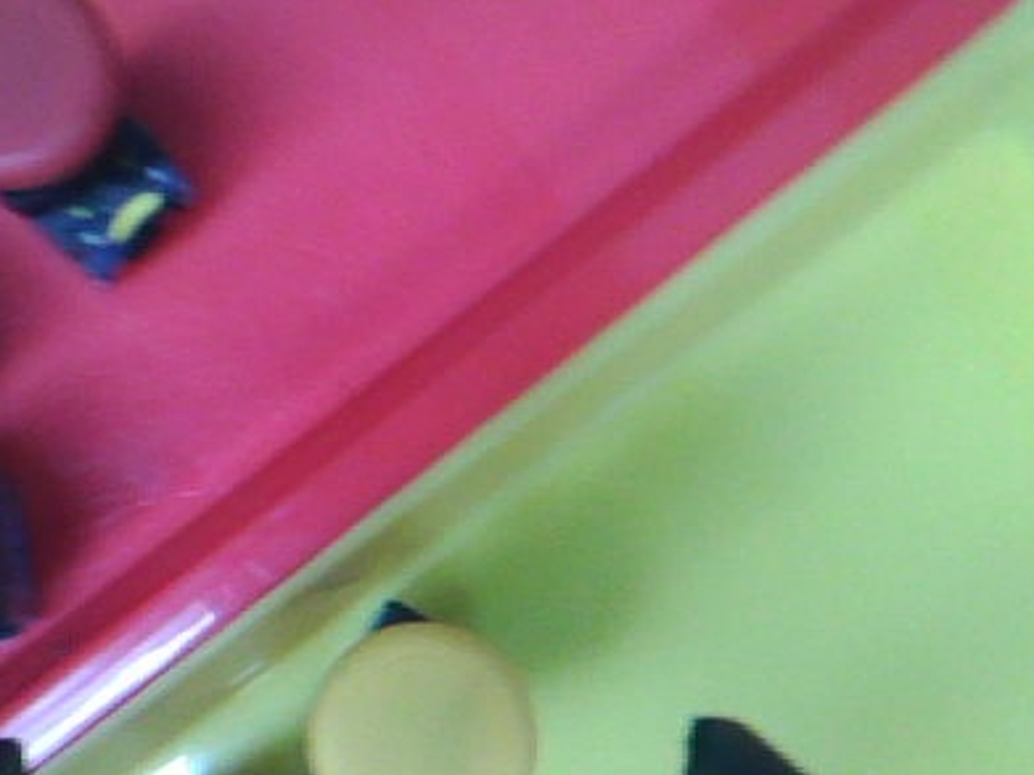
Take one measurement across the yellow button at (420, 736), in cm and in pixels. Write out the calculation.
Real size ≈ 3.8 cm
Opposite edges: (308, 736), (532, 736)
Size in pixels = 532 − 308 = 224 px
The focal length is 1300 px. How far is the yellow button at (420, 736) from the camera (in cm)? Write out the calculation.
Depth = focal length × real size / size in pixels = 1300 × 3.8 / 224 = 22.1 cm
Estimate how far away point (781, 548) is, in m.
0.291
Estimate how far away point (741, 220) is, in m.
0.265
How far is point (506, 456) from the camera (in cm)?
28.5
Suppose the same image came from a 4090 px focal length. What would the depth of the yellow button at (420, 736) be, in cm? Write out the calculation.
Depth = focal length × real size / size in pixels = 4090 × 3.8 / 224 = 69.4 cm
